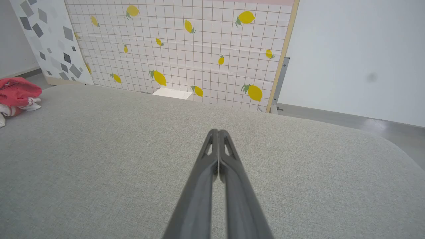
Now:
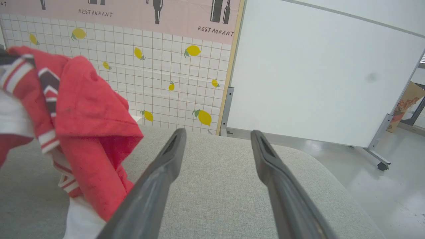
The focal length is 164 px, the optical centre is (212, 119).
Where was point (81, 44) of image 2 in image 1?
[135, 22]
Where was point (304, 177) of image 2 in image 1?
[387, 167]
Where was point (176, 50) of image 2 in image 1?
[227, 19]
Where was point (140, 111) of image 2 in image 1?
[191, 87]
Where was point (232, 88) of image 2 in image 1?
[287, 59]
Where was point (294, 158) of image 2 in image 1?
[372, 144]
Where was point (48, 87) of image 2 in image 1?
moved
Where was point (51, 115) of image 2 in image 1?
moved
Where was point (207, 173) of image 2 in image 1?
[275, 156]
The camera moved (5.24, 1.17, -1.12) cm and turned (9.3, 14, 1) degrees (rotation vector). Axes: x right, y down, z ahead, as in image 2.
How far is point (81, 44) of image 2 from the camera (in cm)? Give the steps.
In image 1: (135, 22)
Lens distortion: too large to triangulate
Depth ≈ 82.9 cm
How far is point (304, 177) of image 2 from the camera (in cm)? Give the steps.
In image 1: (387, 167)
Lens distortion: too large to triangulate
Depth ≈ 37.0 cm
